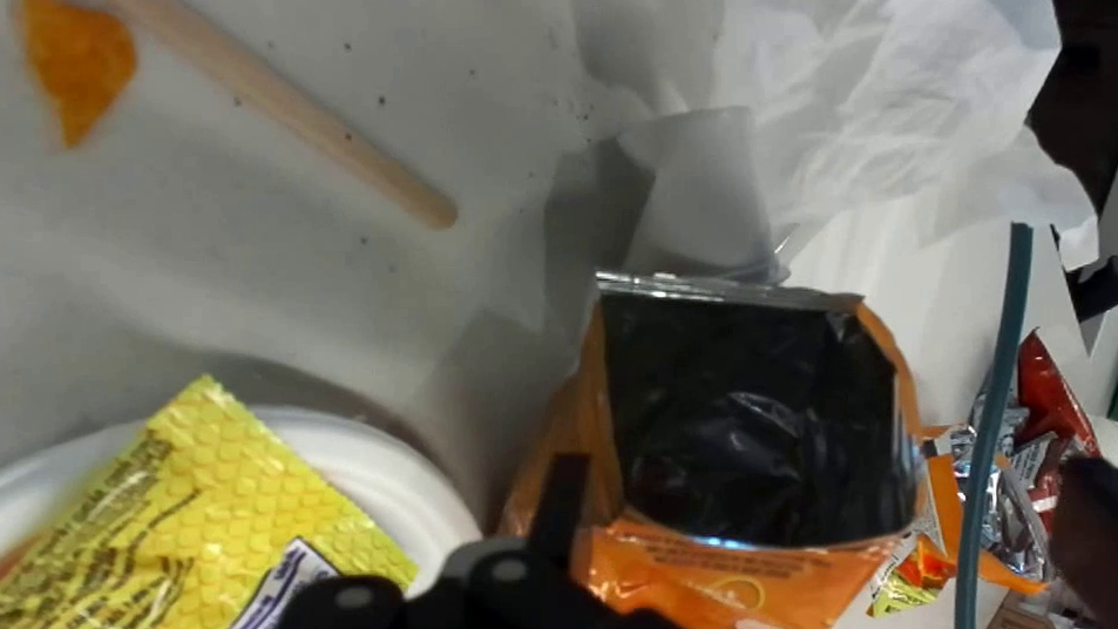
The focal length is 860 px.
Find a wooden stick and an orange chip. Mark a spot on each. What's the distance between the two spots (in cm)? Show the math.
Wooden stick: at (289, 97), depth ~ 15.8 cm
Orange chip: at (79, 63), depth ~ 13.1 cm
Gap across the image ~ 2.1 cm
Depth gap = 15.8 - 13.1 = 2.7 cm
Total distance = sqrt(gap across the image**2 + depth gap**2) = sqrt(2.1**2 + 2.7**2) = 3.4 cm
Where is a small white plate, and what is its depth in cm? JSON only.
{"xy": [387, 450], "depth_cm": 17.6}
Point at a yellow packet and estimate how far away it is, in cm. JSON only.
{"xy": [123, 602], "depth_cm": 14.3}
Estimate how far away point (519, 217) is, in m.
0.211
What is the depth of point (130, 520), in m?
0.139
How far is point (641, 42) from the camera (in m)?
0.229
